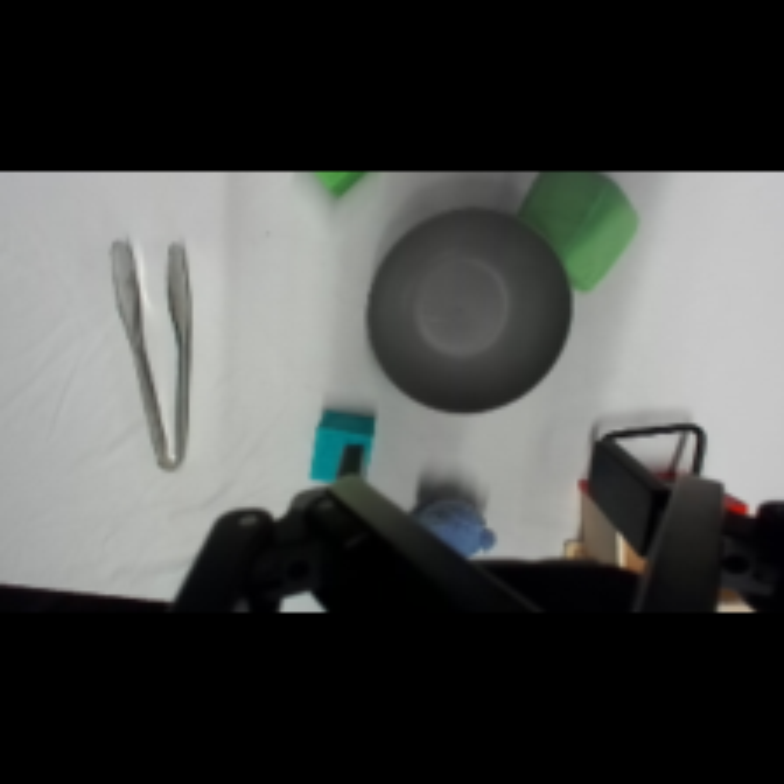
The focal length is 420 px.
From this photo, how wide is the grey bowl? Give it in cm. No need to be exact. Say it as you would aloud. eighteen centimetres
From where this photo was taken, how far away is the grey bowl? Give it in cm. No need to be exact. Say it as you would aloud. forty-two centimetres
